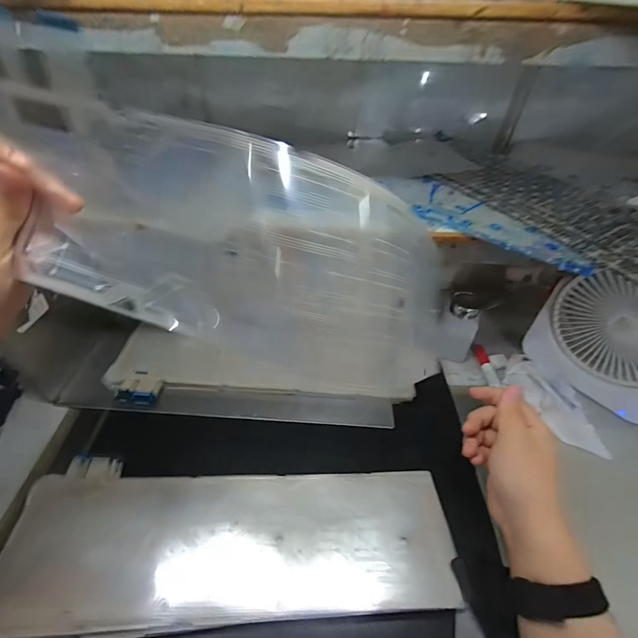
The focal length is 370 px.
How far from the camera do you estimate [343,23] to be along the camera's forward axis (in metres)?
0.273

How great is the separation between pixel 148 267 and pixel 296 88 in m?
0.465

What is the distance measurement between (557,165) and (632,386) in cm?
31.7

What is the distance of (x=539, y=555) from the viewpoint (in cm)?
30.0

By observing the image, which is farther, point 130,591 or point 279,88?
point 279,88

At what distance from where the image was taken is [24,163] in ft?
0.696

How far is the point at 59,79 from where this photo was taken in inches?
6.82

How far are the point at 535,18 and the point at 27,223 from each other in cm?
36.7

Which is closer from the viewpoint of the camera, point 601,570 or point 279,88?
point 601,570

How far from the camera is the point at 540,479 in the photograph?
323mm

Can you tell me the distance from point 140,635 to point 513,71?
2.582 ft

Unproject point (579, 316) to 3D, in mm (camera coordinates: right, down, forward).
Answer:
(362, -2, 527)

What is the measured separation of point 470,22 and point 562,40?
0.068 m

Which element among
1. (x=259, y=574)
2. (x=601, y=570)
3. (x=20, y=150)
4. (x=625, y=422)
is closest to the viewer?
(x=20, y=150)

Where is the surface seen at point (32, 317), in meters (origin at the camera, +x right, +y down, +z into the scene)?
(-0.366, 0.000, 0.457)

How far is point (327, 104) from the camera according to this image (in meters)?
0.582

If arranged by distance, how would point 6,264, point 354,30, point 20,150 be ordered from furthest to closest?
1. point 354,30
2. point 6,264
3. point 20,150

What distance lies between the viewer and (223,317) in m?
0.220

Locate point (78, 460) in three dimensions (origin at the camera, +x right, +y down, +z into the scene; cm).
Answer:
(-28.6, 16.8, 41.6)

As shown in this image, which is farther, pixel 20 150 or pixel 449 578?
pixel 449 578

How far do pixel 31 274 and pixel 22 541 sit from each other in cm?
29.8

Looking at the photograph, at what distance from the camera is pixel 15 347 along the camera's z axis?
498mm

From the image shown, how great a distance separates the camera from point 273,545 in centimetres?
35.5
